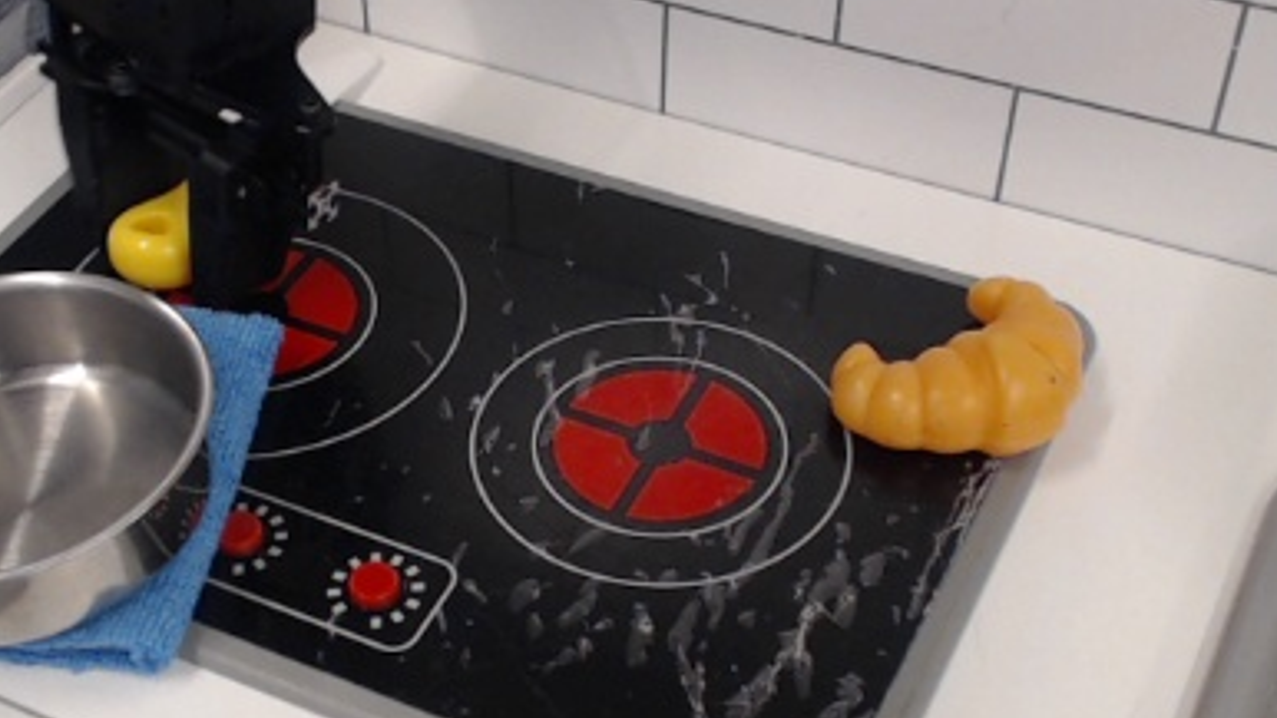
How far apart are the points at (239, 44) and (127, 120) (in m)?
0.04
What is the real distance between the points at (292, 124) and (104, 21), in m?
0.07
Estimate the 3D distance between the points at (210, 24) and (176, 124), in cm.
3.2
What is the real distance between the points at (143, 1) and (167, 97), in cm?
3.4
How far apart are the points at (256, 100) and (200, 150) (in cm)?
3.3
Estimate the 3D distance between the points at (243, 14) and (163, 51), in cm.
2.1
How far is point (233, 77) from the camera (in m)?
0.48
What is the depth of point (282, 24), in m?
0.50
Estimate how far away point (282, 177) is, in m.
0.48
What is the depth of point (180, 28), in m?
0.47
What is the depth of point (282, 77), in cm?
48.0
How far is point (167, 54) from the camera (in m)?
0.48
